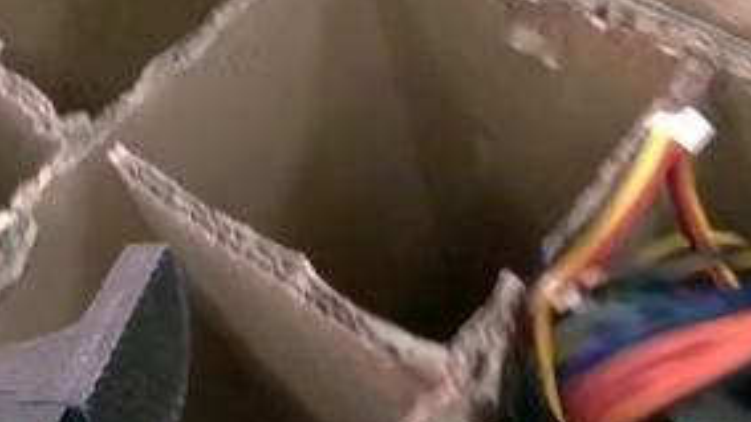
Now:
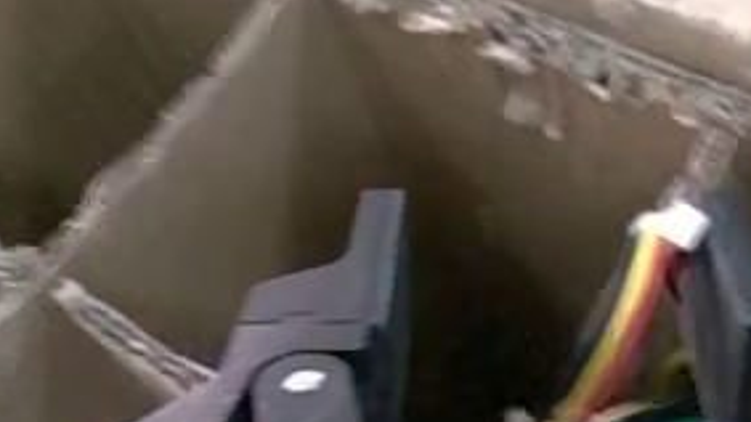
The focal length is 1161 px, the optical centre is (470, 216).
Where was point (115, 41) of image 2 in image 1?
out of view
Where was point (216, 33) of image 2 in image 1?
out of view
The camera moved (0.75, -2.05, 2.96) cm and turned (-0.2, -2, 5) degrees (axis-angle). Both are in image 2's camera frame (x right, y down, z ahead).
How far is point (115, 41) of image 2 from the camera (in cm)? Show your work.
Match in image 1: out of view, so can't triangulate
Depth ≈ 30.6 cm
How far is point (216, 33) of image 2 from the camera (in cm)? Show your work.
Match in image 1: out of view, so can't triangulate
Depth ≈ 27.5 cm
